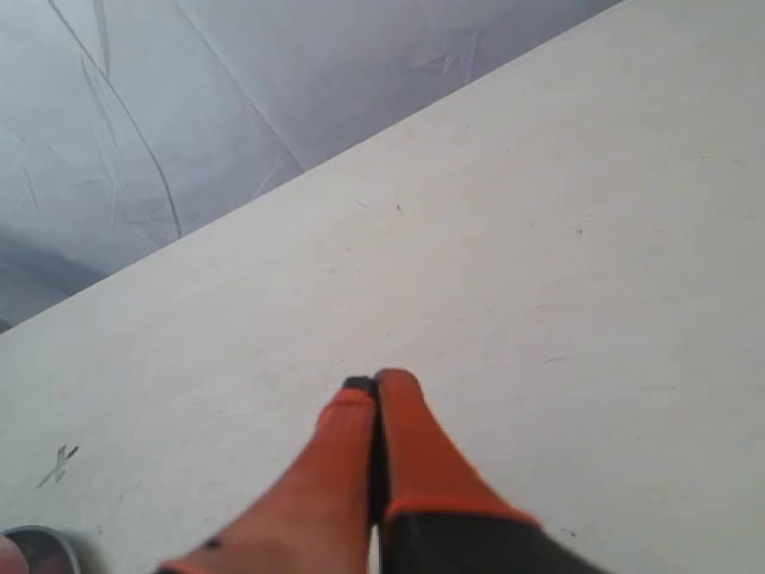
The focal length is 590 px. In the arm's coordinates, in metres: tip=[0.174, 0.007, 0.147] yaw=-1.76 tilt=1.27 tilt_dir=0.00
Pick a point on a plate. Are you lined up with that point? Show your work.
Plate: at (42, 549)
Where the gripper would land, going straight down: below the image
Error right in the image ≈ -0.373 m
Error up in the image ≈ 0.118 m
Image right, in the arm's axes = (cos(yaw), sin(yaw)) = (cos(-1.76), sin(-1.76)) = (-0.188, -0.982)
Image up, in the arm's axes = (-sin(yaw), cos(yaw)) = (0.982, -0.188)
Move = error right × image right + error up × image up = -0.373 × (-0.188, -0.982) + 0.118 × (0.982, -0.188) = (0.186, 0.344) m
Target = tip + move = (0.174, 0.007) + (0.186, 0.344) = (0.360, 0.351) m
Distance to move = √(0.186² + 0.344²) = 0.391 m
Lined up (within 0.02 m)? 0.391 ≥ 0.02, so no
